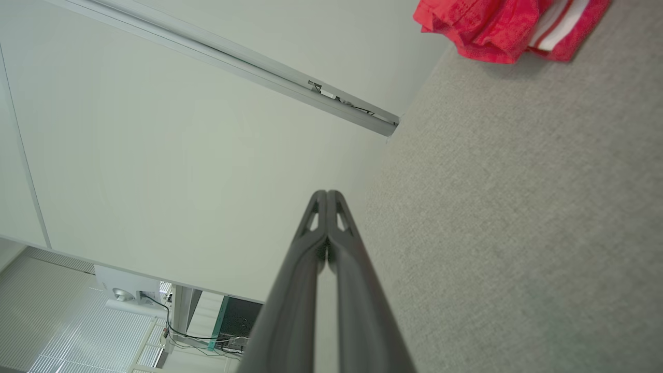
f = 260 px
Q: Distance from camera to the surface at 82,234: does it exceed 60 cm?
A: yes
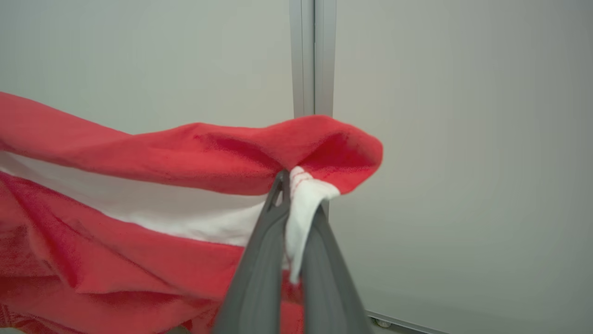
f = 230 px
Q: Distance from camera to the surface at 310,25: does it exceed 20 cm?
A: yes
